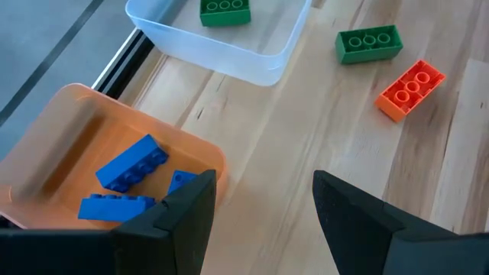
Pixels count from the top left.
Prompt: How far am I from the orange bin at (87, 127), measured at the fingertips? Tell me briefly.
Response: I estimate 25.8 centimeters.

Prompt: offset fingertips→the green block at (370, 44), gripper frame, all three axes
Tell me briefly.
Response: Should be 12.7 centimeters right, 6.2 centimeters up and 19.5 centimeters forward.

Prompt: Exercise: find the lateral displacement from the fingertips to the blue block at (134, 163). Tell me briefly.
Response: Close to 11.8 centimeters left.

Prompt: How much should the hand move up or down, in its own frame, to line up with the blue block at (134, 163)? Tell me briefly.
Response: Go 4.7 centimeters down.

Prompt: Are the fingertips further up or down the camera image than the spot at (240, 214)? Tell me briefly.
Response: In the camera image, the fingertips appear further up.

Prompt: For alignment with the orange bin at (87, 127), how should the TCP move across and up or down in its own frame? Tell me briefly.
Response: Shift 19.2 centimeters left and 2.6 centimeters down.

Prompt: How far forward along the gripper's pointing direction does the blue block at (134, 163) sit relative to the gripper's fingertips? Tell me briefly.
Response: It's 11.9 centimeters.

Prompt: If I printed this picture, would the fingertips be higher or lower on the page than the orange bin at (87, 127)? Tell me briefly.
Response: The fingertips are lower in the picture.

